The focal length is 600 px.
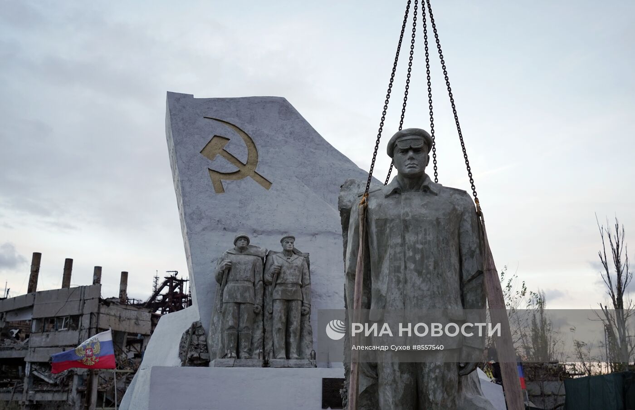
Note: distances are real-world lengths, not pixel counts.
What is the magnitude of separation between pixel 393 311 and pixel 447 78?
151 cm

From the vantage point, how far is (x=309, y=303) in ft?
26.6

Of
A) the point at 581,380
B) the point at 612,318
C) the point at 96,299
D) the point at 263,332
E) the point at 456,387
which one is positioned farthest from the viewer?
the point at 96,299

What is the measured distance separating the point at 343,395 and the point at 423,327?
114 centimetres

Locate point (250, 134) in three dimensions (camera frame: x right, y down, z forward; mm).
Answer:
(-1086, -1133, 9703)

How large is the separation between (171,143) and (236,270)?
3.03 meters

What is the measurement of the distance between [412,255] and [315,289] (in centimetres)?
544

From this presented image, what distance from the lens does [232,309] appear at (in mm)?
7688

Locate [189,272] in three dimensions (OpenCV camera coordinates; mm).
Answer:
(-1910, 1011, 9008)

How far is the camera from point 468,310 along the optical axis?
3340mm

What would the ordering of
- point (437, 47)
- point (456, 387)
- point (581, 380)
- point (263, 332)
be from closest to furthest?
1. point (456, 387)
2. point (437, 47)
3. point (263, 332)
4. point (581, 380)

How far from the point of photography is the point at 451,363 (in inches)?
126

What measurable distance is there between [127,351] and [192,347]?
54.5 feet

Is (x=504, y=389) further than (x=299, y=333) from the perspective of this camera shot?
No

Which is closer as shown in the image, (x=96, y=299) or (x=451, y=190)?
(x=451, y=190)

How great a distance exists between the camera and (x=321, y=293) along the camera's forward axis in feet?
28.6

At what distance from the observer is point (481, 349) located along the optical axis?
3277mm

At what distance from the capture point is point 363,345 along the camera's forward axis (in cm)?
338

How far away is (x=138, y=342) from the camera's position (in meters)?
24.1

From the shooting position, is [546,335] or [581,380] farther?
[546,335]

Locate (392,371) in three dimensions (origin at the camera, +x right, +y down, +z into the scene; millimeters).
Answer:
(400, 893, 3229)

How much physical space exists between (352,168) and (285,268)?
2.58m

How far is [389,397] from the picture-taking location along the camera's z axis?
3209mm
